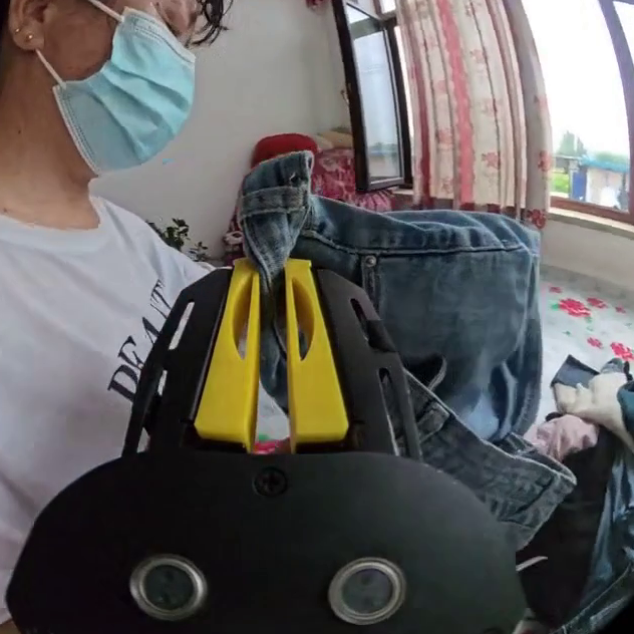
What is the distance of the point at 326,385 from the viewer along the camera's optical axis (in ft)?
0.243

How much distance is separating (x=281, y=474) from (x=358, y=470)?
1.5 centimetres

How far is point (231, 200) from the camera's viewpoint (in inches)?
73.39

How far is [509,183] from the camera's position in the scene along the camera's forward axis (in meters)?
1.479

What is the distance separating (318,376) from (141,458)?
47mm

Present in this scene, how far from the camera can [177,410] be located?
6.3 centimetres

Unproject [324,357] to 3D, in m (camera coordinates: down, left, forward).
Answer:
(0.011, -0.002, 0.080)

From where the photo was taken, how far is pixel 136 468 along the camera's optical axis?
46 millimetres

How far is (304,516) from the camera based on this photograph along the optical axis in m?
0.047

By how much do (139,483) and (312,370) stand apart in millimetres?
50

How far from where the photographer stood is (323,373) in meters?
0.077

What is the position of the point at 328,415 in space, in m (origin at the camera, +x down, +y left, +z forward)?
(0.024, -0.003, 0.068)

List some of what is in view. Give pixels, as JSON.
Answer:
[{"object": "jeans", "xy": [429, 304]}]

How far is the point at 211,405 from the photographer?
0.066 m
